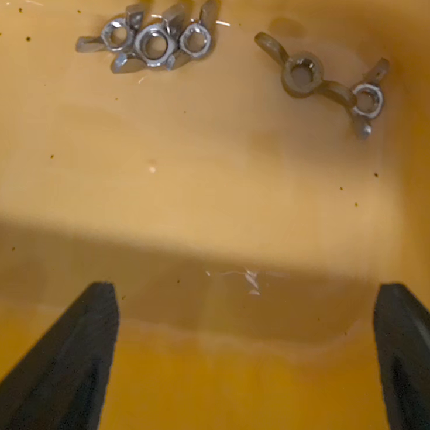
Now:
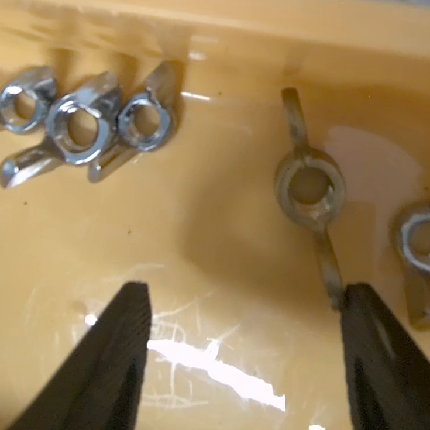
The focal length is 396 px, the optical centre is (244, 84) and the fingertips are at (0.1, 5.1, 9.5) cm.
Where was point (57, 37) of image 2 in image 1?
out of view
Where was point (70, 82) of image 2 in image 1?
[148, 19]
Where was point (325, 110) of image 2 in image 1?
[304, 31]
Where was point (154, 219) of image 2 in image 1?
[202, 103]
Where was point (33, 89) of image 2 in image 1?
[125, 21]
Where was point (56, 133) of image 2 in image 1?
[140, 48]
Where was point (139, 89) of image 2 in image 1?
[192, 22]
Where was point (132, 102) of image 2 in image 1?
[188, 29]
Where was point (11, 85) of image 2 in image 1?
[110, 22]
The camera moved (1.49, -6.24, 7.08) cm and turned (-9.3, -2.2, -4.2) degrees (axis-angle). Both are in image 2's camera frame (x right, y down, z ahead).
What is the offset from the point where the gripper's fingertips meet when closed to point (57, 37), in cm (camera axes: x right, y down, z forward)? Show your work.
Match in image 1: out of view, so can't triangulate
Depth: about 11.5 cm
Right of the camera = (x - centre x) * depth / focal length = (57 - 244) * 11.5 / 396 = -5.4 cm
Down from the camera = (y - centre y) * depth / focal length = (37 - 84) * 11.5 / 396 = -1.4 cm
Offset = (right, down, depth) - fingertips = (-5.4, -1.4, 11.5) - (0.1, 5.1, 9.5) = (-5.5, -6.5, 2.0) cm
Between the fingers? no
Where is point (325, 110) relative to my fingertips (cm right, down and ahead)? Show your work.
Match in image 1: (304, 31)
Lens distortion: small
Without the rotation = (304, 31) rotated by (9.3, 2.2, 4.2) degrees = (328, -32)
Disparity in y = -32 - 110 = -142 px
Pixels from centre = -32 - 84 = -116 px
Depth = (focal length * move down - pixels from centre * move ahead) / disparity = (396 * (-6.24) - (-116) * 7.08) / (-142) = (-2471.04 - (-821.28)) / (-142) = -1649.76 / (-142) = 11.6 cm
Right of the camera = (x - centre x) * depth / focal length = (325 - 244) * 11.6 / 396 = 2.4 cm
Down from the camera = (y - centre y) * depth / focal length = (110 - 84) * 11.6 / 396 = 0.8 cm
Offset = (right, down, depth) - fingertips = (2.4, 0.8, 11.6) - (0.1, 5.1, 9.5) = (2.3, -4.3, 2.1) cm
Between the fingers? no
